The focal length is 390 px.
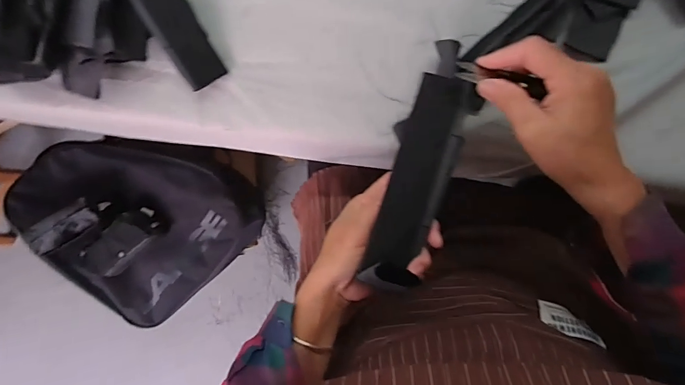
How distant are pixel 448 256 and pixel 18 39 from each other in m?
0.510

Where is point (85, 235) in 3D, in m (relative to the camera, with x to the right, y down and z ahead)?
(-0.517, 0.086, 0.781)

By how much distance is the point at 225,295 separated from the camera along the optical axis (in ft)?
3.876

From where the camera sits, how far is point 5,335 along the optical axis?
1626 millimetres

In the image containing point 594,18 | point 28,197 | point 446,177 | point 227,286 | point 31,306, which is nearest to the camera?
point 446,177

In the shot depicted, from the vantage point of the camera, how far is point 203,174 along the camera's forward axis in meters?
0.768

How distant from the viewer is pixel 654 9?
0.357m

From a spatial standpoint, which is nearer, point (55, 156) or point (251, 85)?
point (251, 85)

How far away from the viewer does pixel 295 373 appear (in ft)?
1.125

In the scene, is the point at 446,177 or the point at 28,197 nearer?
the point at 446,177

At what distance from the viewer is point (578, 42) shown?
1.201ft

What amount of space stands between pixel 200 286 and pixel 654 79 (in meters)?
0.820

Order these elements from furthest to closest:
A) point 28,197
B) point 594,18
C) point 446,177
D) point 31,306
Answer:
point 31,306, point 28,197, point 594,18, point 446,177

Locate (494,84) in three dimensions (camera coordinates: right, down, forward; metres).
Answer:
(0.117, -0.082, 0.297)

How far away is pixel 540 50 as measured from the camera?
0.274 meters

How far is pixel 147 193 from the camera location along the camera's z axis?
2.623 feet

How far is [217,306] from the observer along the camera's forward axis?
1.187 metres

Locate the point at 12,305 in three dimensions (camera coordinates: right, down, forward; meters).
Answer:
(-1.331, 0.457, 1.561)

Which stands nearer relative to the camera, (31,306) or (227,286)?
(227,286)

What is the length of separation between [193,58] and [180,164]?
1.327 feet

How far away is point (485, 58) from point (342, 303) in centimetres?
24.1

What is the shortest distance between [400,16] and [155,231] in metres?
0.660

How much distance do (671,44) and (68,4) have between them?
576 millimetres
